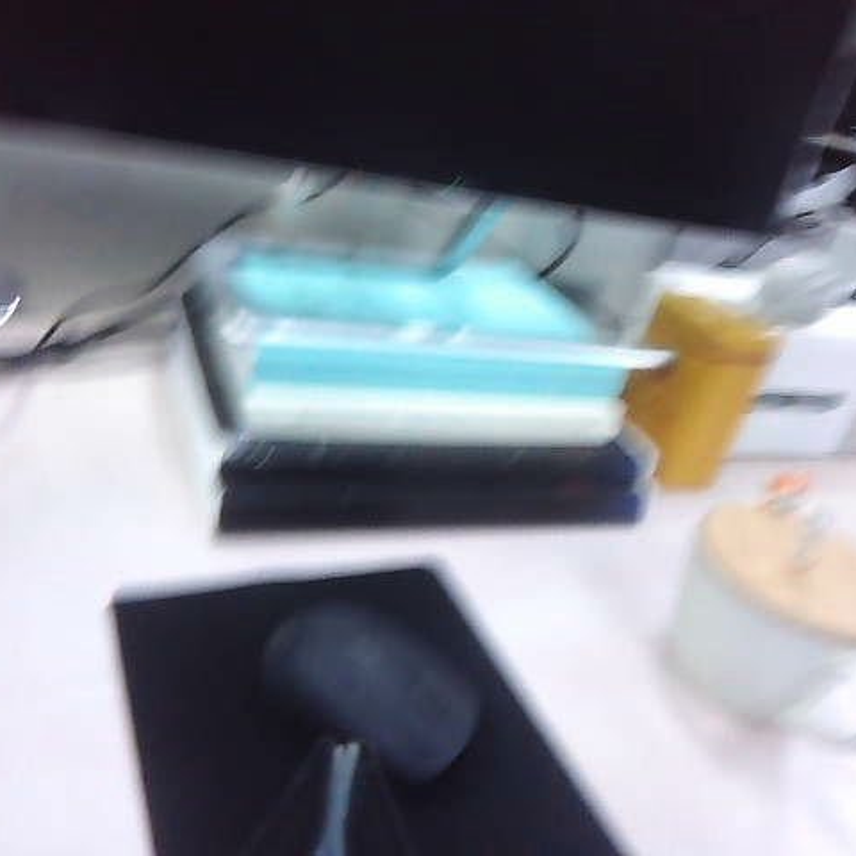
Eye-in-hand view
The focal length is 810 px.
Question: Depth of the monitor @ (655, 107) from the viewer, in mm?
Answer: 515

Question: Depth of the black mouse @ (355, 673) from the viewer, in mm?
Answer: 338

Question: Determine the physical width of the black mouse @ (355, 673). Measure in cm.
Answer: 5.4

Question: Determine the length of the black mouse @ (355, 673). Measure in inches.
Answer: 3.7

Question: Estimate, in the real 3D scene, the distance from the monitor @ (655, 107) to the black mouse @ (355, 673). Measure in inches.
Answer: 15.5

